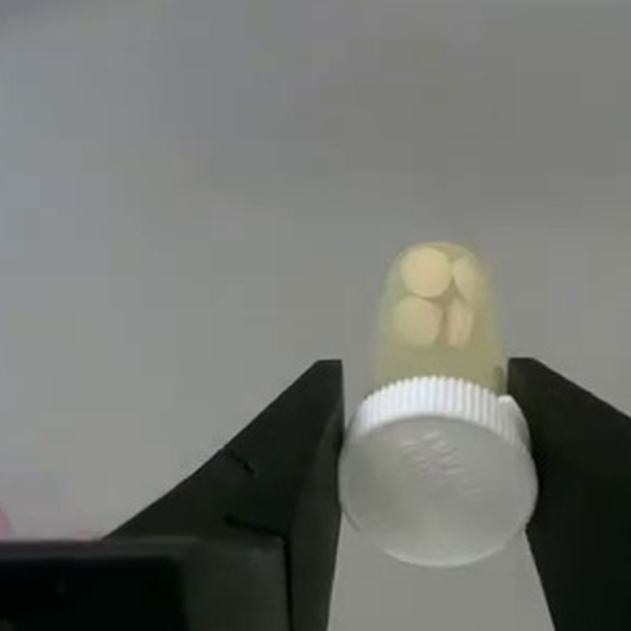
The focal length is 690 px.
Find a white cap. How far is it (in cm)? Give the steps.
Pixel: (433, 473)
Endpoints: (339, 472), (534, 472)
Size in pixels = 534 - 339 = 195 px
Physical size ≈ 2.4 cm
Distance from the camera = focal length * physical size / size in pixels = 690 * 2.4 / 195 = 8.5 cm
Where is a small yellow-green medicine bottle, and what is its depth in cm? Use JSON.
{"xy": [437, 316], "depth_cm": 10.2}
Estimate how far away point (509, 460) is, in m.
0.083
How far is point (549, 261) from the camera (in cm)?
18.0
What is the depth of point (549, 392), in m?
0.091
